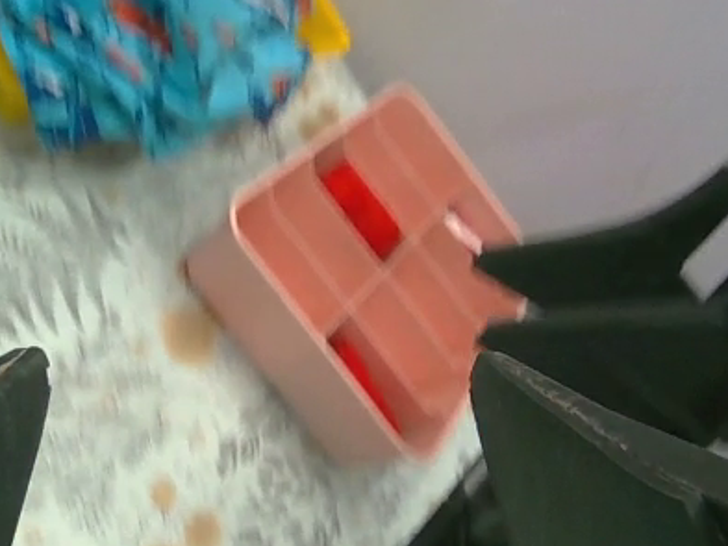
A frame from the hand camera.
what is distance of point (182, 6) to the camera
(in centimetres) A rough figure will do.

48 centimeters

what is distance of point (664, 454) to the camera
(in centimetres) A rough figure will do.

10 centimeters

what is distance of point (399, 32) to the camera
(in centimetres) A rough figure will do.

82 centimeters

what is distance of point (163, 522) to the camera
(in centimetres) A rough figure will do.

46 centimeters

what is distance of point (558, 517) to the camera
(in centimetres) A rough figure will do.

11 centimeters

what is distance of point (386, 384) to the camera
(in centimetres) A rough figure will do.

58 centimeters

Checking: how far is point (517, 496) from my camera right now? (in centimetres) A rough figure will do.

13 centimeters

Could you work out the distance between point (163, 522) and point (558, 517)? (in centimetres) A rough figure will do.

40 centimeters

